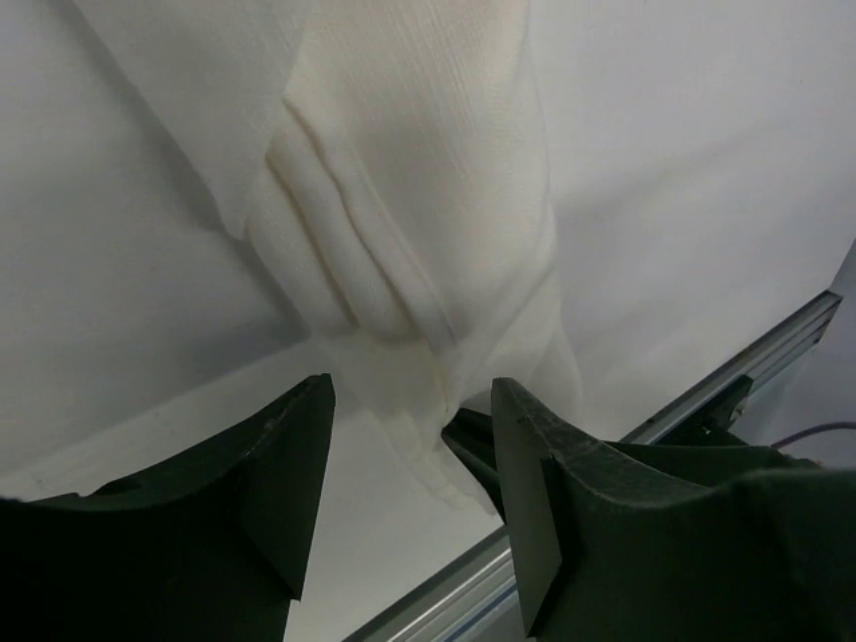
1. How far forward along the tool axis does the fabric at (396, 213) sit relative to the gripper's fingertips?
I'd say 0.03 metres.
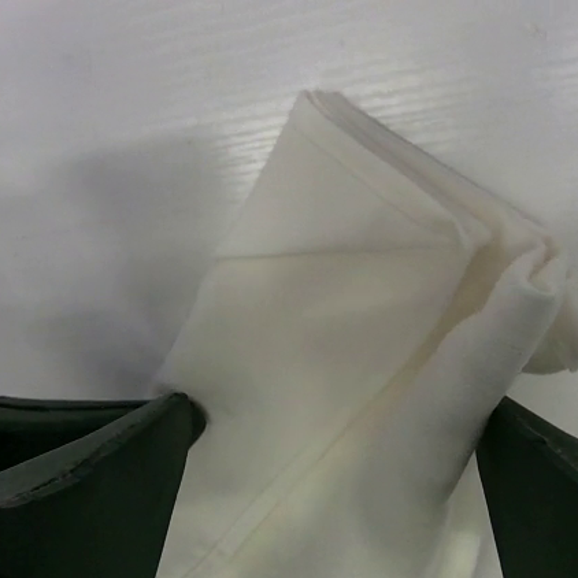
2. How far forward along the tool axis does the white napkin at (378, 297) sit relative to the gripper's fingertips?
I'd say 0.05 metres.
